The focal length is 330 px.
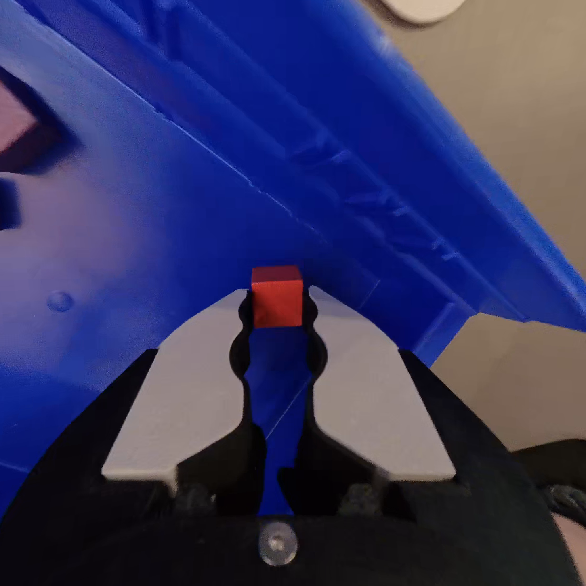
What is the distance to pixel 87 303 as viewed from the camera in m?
0.14

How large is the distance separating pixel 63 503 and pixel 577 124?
0.28 m

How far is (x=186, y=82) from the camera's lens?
0.10m

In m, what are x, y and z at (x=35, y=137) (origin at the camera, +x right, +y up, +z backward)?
(-0.089, 0.053, -0.113)

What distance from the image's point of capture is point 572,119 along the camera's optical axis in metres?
0.20

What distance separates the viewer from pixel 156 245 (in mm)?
147

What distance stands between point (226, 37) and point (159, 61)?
0.04 meters

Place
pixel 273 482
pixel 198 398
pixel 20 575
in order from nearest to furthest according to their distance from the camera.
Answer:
1. pixel 20 575
2. pixel 198 398
3. pixel 273 482

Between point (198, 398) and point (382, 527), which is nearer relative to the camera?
point (382, 527)

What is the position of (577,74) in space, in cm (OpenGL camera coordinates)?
(15.1, 11.4, -19.3)

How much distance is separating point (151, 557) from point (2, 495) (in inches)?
6.26

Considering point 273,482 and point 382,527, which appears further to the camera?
point 273,482

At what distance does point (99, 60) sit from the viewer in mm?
122

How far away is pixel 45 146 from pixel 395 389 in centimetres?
14.9

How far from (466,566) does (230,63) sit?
0.344 ft

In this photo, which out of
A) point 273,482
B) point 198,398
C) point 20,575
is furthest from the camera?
point 273,482

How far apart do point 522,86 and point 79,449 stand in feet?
0.80

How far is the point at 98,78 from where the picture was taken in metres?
0.13

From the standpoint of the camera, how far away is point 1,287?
0.13 m

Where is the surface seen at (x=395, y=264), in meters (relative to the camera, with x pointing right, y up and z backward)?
(0.043, 0.011, -0.143)

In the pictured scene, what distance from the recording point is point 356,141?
7.9 cm

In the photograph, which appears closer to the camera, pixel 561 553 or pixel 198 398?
pixel 561 553

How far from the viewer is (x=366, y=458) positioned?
2.46 inches
